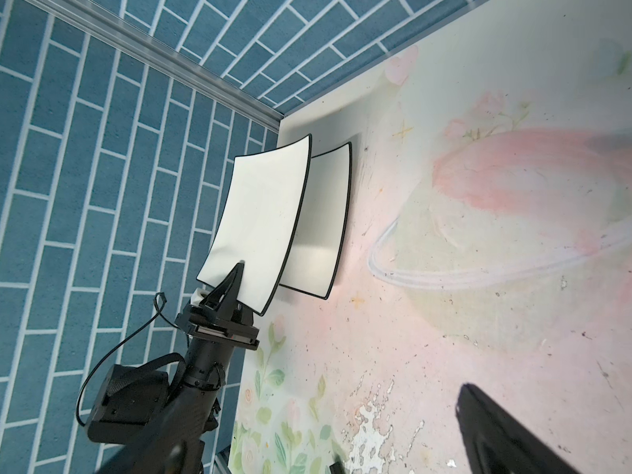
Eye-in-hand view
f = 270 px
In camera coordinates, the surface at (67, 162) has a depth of 44 centimeters.
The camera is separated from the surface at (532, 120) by 24 centimeters.
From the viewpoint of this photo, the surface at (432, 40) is 34 centimeters away.
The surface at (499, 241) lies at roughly 25 centimeters from the camera.
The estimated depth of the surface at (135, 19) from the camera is 46 centimeters.
